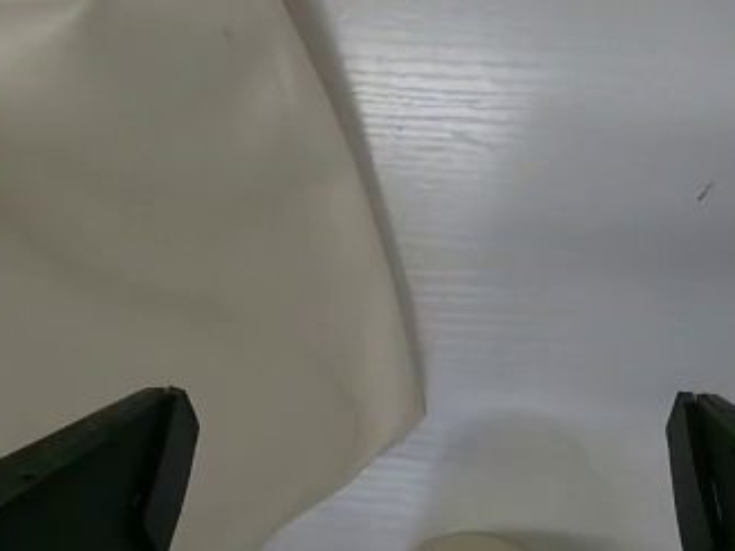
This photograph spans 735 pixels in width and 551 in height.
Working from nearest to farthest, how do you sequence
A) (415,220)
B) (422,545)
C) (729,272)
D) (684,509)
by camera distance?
(684,509)
(729,272)
(415,220)
(422,545)

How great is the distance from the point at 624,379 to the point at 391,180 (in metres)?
0.100

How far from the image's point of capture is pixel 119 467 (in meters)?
0.130

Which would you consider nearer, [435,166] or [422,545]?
[435,166]

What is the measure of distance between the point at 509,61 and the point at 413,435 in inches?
5.15

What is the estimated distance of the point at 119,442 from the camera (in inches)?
5.13

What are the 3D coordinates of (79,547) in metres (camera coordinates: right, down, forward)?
(-0.037, 0.035, 0.117)

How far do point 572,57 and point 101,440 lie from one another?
19.0 cm

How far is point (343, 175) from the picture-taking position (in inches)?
11.35

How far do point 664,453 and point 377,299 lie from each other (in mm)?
108

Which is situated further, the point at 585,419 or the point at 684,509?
the point at 585,419

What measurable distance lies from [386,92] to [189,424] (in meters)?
0.147

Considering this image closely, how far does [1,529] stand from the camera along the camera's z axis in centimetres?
9.8

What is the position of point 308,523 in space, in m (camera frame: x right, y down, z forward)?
(-0.021, 0.091, 0.325)

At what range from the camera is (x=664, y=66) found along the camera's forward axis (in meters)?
0.254

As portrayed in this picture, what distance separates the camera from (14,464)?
0.111 m

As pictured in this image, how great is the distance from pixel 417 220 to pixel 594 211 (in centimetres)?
5.6

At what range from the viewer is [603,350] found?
0.919ft

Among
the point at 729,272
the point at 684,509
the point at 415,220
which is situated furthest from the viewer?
the point at 415,220

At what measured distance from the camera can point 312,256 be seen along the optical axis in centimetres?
29.7

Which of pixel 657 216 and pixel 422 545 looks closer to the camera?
pixel 657 216

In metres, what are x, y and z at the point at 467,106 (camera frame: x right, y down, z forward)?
(0.031, -0.052, 0.273)

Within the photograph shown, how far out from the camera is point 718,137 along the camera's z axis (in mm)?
254
